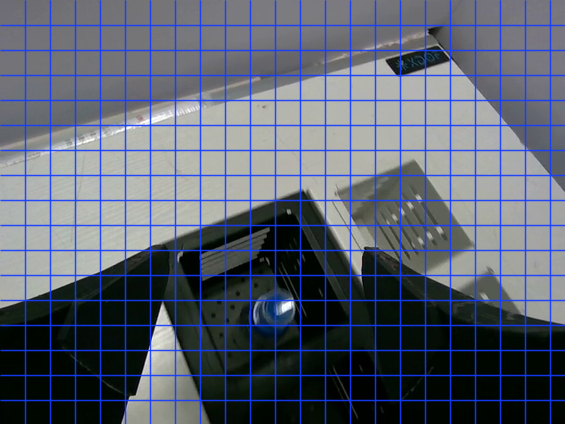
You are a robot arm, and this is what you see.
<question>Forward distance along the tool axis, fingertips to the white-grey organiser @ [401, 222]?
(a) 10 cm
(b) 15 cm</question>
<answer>a</answer>
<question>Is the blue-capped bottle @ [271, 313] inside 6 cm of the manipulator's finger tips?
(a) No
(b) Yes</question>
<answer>b</answer>
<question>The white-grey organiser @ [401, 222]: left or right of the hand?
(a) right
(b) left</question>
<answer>a</answer>
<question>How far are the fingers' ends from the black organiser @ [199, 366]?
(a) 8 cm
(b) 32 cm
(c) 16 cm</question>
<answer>a</answer>
